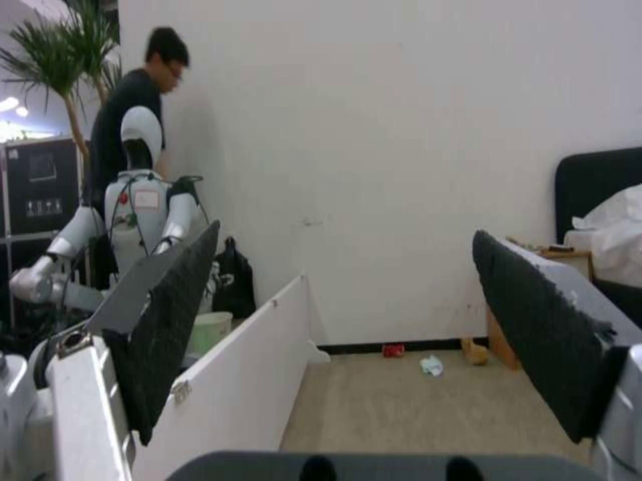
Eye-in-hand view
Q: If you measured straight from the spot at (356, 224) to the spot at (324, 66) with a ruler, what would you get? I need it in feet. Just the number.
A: 2.4
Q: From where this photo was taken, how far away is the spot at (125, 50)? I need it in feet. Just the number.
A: 6.7
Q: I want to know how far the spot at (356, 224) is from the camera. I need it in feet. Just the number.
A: 6.4
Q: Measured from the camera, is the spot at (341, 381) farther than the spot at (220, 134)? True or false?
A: false
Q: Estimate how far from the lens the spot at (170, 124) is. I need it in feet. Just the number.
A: 6.7
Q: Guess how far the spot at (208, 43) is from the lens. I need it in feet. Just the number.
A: 6.5
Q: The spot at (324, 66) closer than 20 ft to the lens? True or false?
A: true
